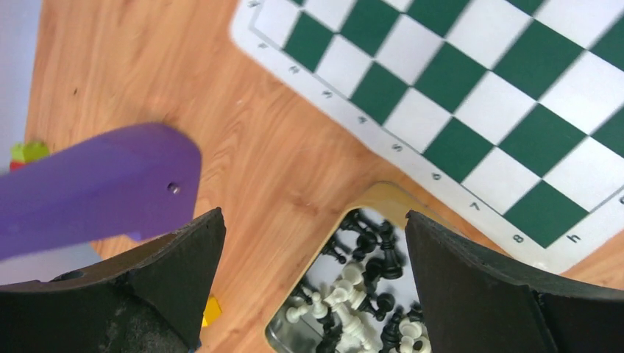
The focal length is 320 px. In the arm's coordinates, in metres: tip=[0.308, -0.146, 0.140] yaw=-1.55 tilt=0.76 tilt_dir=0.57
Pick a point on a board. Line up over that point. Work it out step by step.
Board: at (471, 84)
Spot straight below the gripper: (386, 164)
Offset right in the picture: about 0.056 m
Offset up in the picture: about 0.064 m
Picture right, in the arm's axes = (cos(yaw), sin(yaw)) = (cos(-1.55), sin(-1.55)) = (0.021, -1.000)
Picture up, in the arm's axes = (-sin(yaw), cos(yaw)) = (1.000, 0.021)
Move = offset right * picture right + offset up * picture up = 0.056 * (0.021, -1.000) + 0.064 * (1.000, 0.021) = (0.065, -0.055) m
Target = tip + move = (0.308, -0.146) + (0.065, -0.055) = (0.373, -0.201) m
Distance to move = sqrt(0.065^2 + (-0.055)^2) = 0.085 m
Lined up to begin with (within 0.02 m)? 0.085 >= 0.02, so no
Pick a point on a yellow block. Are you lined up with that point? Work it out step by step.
Yellow block: at (213, 316)
Spot straight below the gripper: (386, 164)
Offset right in the picture: about -0.197 m
Offset up in the picture: about -0.211 m
Picture right, in the arm's axes = (cos(yaw), sin(yaw)) = (cos(-1.55), sin(-1.55)) = (0.021, -1.000)
Picture up, in the arm's axes = (-sin(yaw), cos(yaw)) = (1.000, 0.021)
Move = offset right * picture right + offset up * picture up = -0.197 * (0.021, -1.000) + (-0.211) * (1.000, 0.021) = (-0.215, 0.193) m
Target = tip + move = (0.308, -0.146) + (-0.215, 0.193) = (0.093, 0.047) m
Distance to move = sqrt((-0.215)^2 + 0.193^2) = 0.289 m
Lined up (within 0.02 m)? 0.289 >= 0.02, so no
